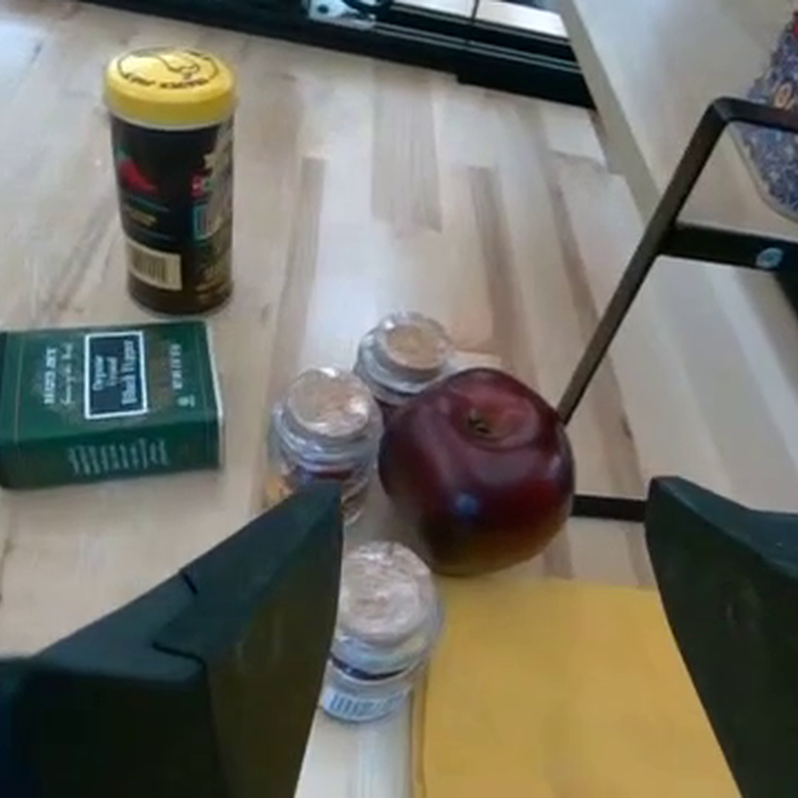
Prompt: Toward the yellow board at pixel <559, 717>, how far does the small cork-topped jar at pixel <324, 440> need to go in each camera direction: left/right, up/down, forward/back? Give it in cm. Use signs: + is left and down and forward.
Response: -7.9, 9.5, 0.4

Prompt: Is the apple narrow enough for gripper fingers that max out at 10 cm?
Response: Yes

Prompt: Is the small cork-topped jar to the right of the apple or to the left of it, in the image?
Response: left

Prompt: Moving the yellow board at pixel <559, 717> toward the apple: up or down, as seen in the picture?
Response: up

